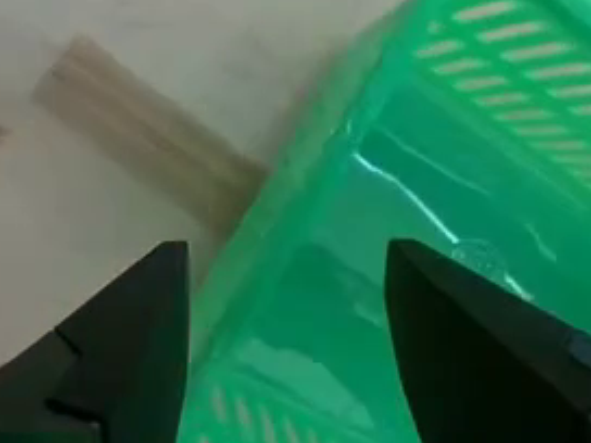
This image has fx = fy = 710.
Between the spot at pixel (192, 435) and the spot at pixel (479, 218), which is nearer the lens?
the spot at pixel (192, 435)
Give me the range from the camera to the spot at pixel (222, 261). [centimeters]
17 cm
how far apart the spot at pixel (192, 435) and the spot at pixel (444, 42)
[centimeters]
10 cm
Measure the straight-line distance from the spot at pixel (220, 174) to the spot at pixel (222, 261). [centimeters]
2 cm
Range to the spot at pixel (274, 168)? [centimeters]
18 cm
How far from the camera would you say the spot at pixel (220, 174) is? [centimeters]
17 cm
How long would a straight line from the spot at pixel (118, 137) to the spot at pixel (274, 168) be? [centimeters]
4 cm
